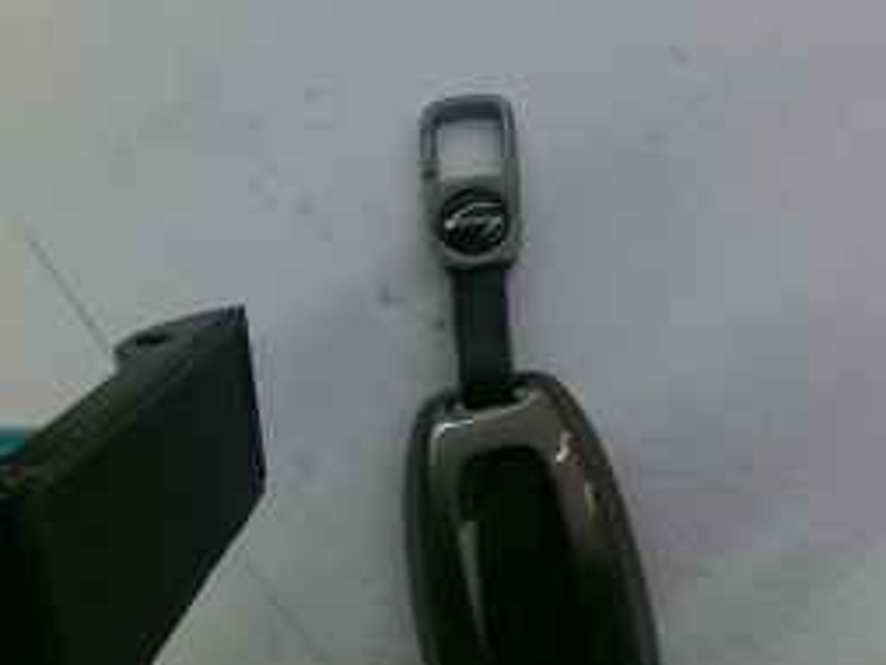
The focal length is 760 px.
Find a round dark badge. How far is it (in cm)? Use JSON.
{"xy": [474, 222], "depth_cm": 16.2}
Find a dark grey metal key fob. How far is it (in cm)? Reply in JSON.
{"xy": [523, 565], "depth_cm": 13.6}
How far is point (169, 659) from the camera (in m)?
0.147
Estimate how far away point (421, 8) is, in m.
0.190
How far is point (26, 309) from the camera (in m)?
0.170
